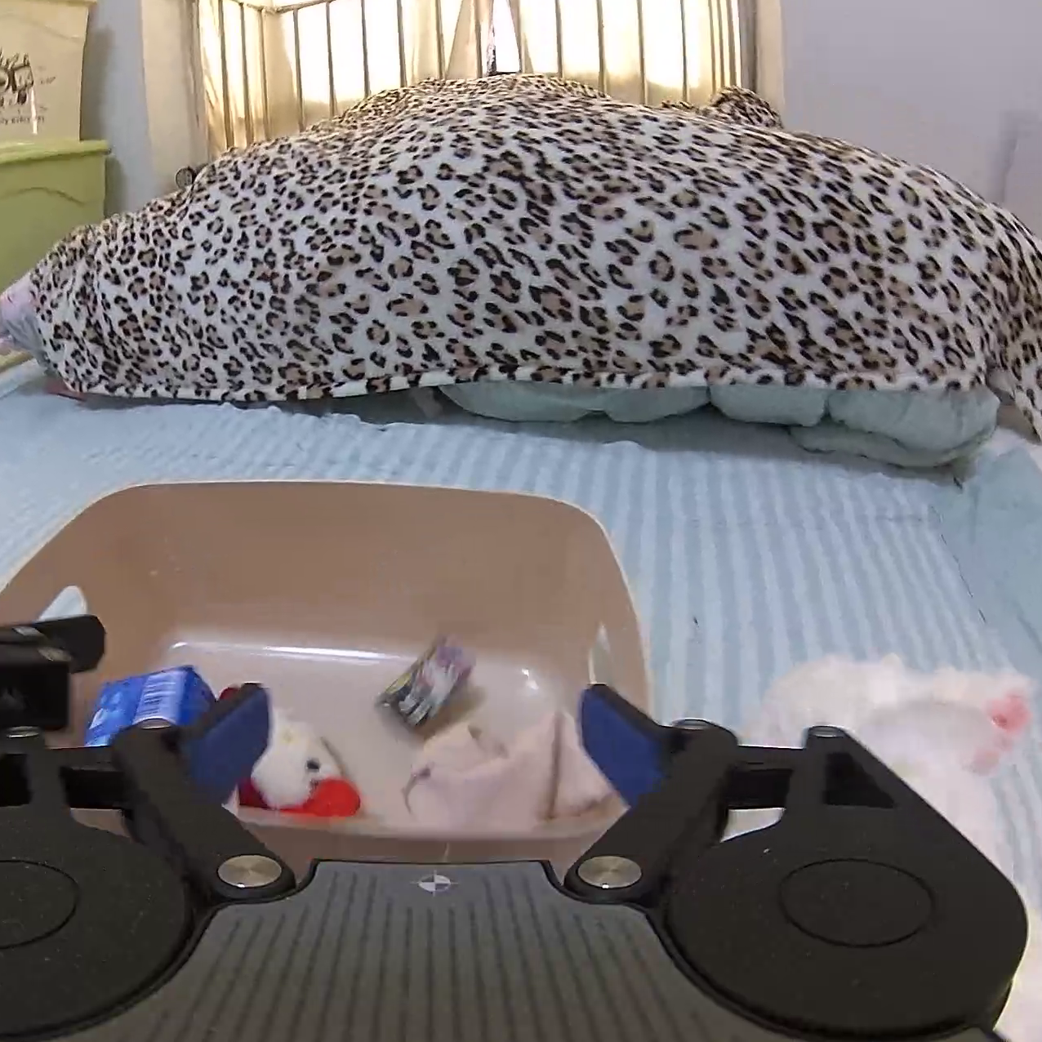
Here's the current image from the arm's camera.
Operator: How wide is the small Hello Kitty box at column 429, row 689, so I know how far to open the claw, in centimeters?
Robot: 3.0
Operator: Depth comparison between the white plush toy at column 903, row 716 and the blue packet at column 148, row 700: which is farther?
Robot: blue packet
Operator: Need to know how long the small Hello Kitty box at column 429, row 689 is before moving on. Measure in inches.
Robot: 2.1
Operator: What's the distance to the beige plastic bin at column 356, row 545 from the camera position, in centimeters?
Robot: 34.3
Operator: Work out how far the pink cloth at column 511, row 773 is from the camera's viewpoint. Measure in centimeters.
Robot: 20.7
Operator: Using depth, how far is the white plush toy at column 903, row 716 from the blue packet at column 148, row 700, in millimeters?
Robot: 343
